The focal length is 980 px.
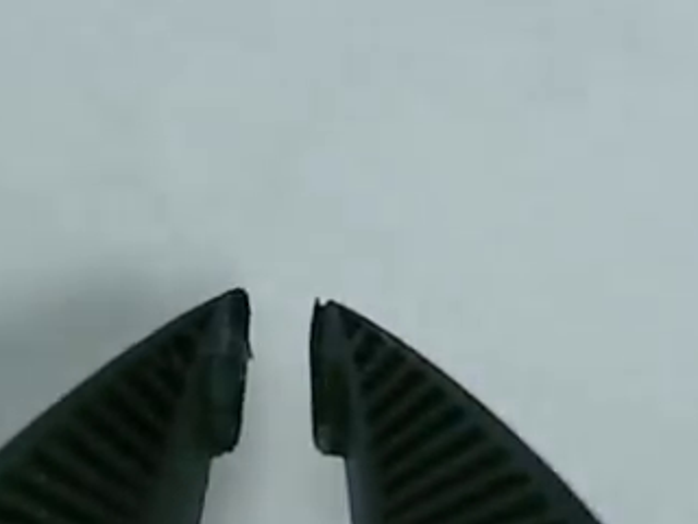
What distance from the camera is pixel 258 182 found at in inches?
6.18

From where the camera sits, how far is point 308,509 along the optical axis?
162 millimetres

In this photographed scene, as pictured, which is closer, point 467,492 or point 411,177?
point 467,492

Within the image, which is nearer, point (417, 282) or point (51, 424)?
point (51, 424)

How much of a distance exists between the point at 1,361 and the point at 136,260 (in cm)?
2.7

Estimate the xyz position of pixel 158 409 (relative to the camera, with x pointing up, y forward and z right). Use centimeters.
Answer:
(-1.7, 11.2, -2.2)

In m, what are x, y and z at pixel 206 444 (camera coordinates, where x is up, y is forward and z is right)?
(-0.022, 0.119, -0.017)

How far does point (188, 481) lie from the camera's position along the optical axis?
11.1cm

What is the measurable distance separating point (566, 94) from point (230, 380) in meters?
0.075

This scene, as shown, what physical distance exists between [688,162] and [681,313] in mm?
25

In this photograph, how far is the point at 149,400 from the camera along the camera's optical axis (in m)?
0.112

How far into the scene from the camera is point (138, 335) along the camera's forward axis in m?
0.158

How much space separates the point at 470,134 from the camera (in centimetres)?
15.9

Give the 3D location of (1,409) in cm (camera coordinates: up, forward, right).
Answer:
(-2.4, 15.8, -5.6)

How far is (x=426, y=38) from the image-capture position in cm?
15.7

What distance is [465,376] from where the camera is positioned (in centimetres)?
16.2

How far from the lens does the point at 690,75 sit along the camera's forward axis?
0.161 meters

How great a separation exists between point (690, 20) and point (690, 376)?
0.192ft

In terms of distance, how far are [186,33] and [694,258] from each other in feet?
0.297

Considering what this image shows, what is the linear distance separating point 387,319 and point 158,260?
0.038 metres

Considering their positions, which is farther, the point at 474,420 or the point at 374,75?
the point at 374,75
